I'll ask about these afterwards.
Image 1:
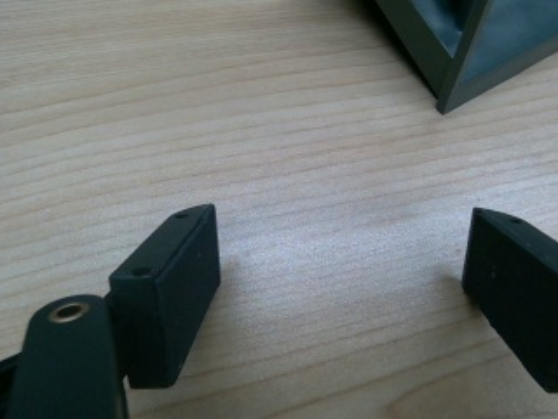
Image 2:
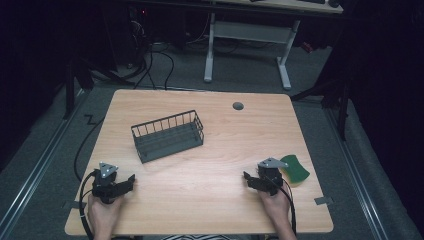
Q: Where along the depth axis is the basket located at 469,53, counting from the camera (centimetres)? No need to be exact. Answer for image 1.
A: 11 centimeters
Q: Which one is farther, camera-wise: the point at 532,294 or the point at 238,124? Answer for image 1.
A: the point at 238,124
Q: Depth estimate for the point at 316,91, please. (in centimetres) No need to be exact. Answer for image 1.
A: 14 centimeters
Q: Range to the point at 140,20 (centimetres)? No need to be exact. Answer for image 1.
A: 17 centimeters
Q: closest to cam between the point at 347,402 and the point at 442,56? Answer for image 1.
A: the point at 347,402
